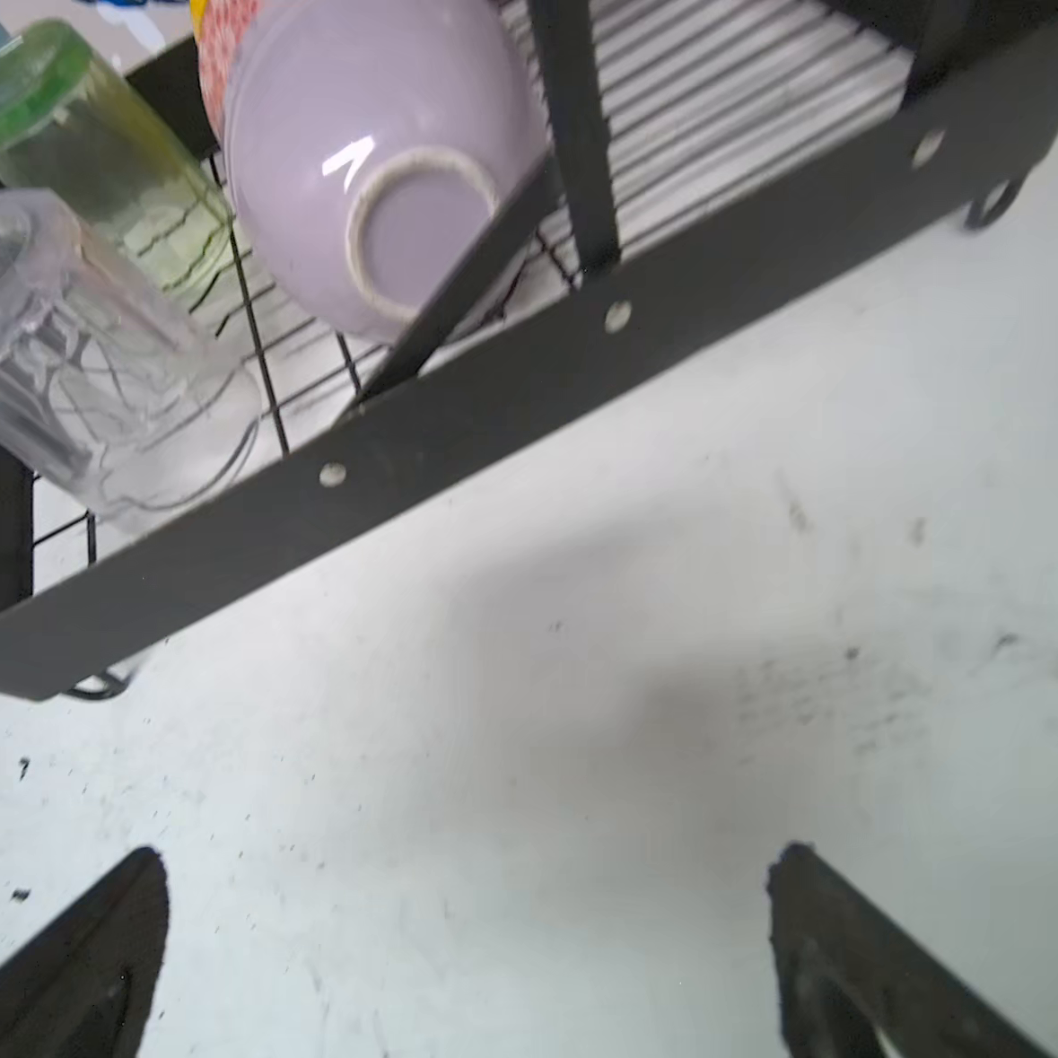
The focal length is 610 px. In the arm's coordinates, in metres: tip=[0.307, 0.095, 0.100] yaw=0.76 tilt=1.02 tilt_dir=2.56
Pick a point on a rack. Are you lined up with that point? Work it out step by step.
Rack: at (452, 467)
Going straight down, the gripper lands at: (574, 881)
Offset right in the image ≈ -0.023 m
Offset up in the image ≈ 0.115 m
Image right, in the arm's axes = (cos(yaw), sin(yaw)) = (cos(0.76), sin(0.76)) = (0.725, 0.689)
Image up, in the arm's axes = (-sin(yaw), cos(yaw)) = (-0.689, 0.725)
Move = offset right × image right + offset up × image up = -0.023 × (0.725, 0.689) + 0.115 × (-0.689, 0.725) = (-0.096, 0.068) m
Target = tip + move = (0.307, 0.095) + (-0.096, 0.068) = (0.211, 0.163) m
Length of the move = √((-0.096)² + 0.068²) = 0.118 m
Lined up (within 0.02 m)? 0.118 ≥ 0.02, so no
